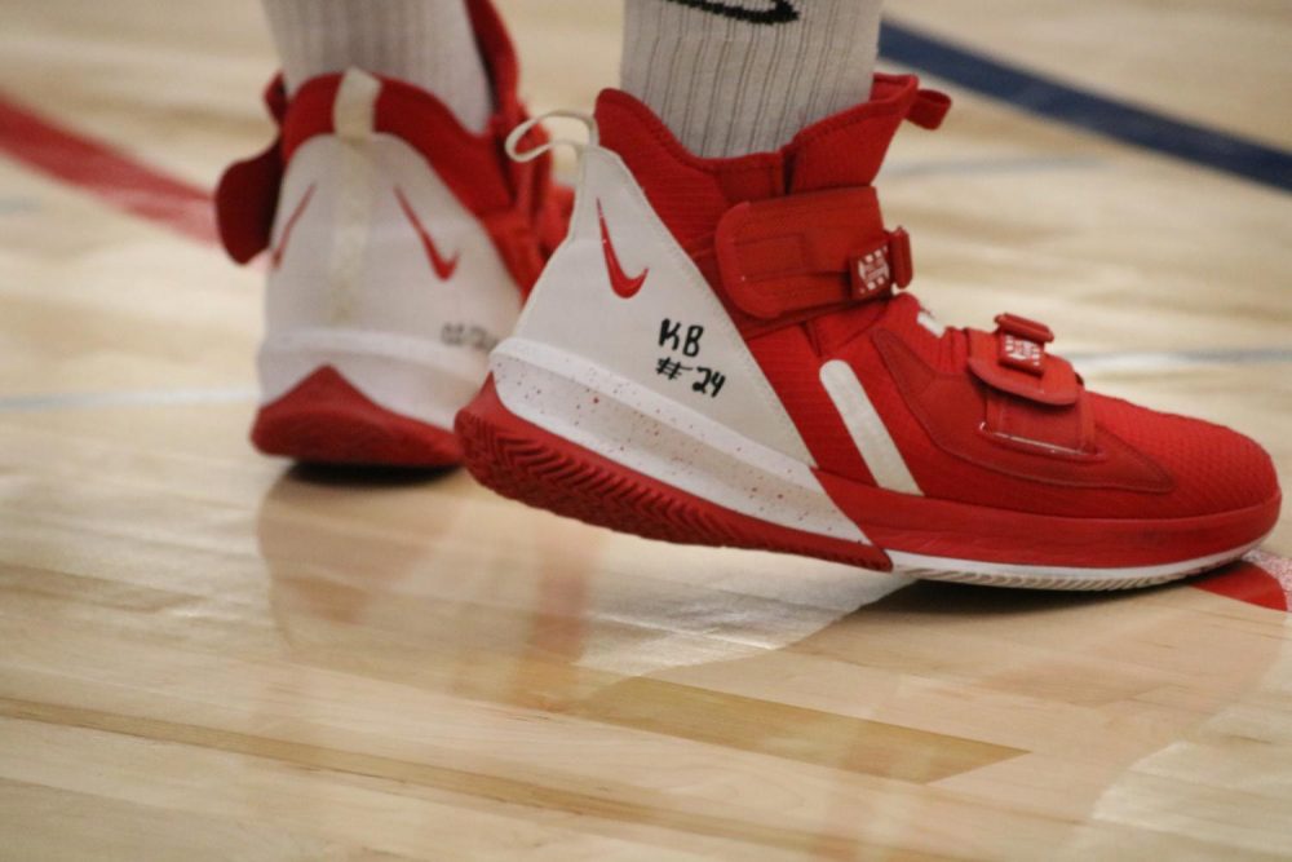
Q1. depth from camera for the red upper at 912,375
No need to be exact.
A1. 0.94 metres

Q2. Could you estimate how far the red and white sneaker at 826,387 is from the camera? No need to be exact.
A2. 0.93 metres

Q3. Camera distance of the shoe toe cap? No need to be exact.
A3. 0.94 metres

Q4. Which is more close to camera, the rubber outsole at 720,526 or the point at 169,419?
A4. The rubber outsole at 720,526

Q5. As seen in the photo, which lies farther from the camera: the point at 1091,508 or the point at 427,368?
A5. The point at 427,368

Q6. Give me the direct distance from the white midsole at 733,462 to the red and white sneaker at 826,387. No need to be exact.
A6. 0.04 metres

